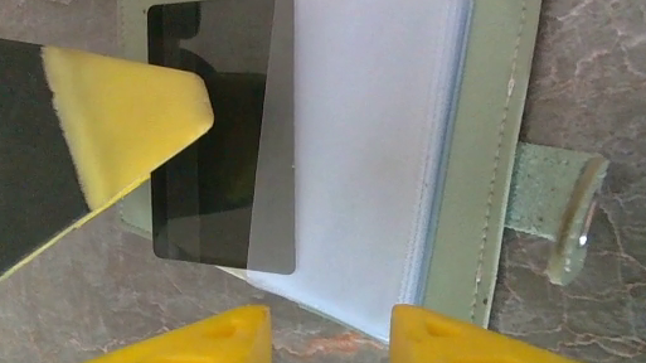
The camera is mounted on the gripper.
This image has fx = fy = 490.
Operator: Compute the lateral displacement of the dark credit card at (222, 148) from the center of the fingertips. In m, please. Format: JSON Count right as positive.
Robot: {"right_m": -0.04}
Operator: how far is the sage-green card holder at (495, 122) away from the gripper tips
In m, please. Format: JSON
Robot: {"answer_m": 0.07}
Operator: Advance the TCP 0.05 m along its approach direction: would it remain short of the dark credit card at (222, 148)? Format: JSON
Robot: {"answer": true}
